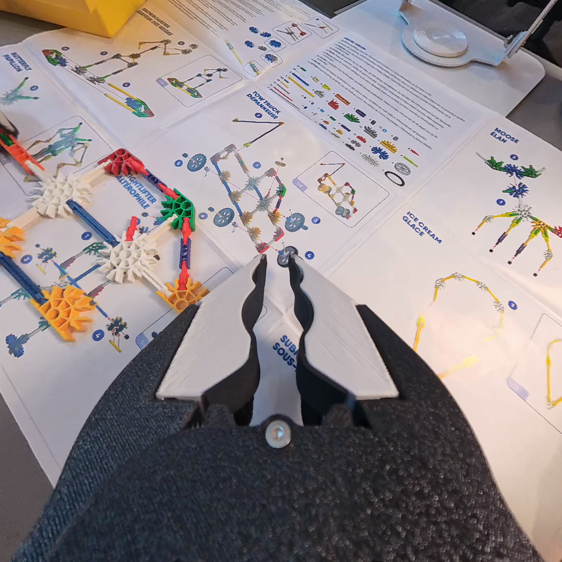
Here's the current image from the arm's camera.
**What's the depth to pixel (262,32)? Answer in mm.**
About 264 mm from the camera.

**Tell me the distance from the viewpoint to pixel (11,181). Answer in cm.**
That's 18.0 cm.

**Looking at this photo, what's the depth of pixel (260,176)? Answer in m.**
0.197 m, roughly.

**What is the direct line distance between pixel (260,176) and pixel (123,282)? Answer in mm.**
Best guess: 131 mm.

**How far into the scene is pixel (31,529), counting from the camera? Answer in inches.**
4.5 in from the camera.

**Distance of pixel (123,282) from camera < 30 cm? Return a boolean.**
True

